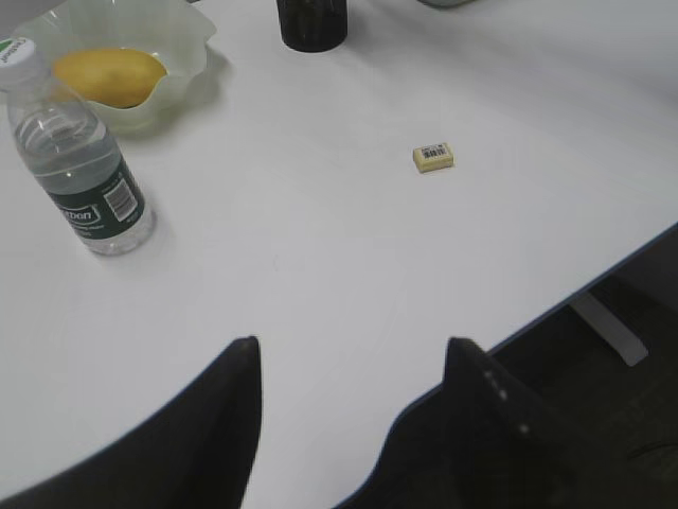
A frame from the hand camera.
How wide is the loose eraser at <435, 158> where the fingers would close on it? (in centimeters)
2.4 centimeters
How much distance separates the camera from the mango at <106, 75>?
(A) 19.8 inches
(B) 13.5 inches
(A)
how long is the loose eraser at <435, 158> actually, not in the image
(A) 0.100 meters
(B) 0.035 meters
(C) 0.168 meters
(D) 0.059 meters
(B)
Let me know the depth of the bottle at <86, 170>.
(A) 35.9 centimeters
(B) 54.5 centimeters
(A)
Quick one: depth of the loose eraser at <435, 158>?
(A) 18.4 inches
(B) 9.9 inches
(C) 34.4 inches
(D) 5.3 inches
(A)
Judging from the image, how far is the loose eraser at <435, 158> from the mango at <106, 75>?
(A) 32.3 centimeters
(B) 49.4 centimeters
(A)
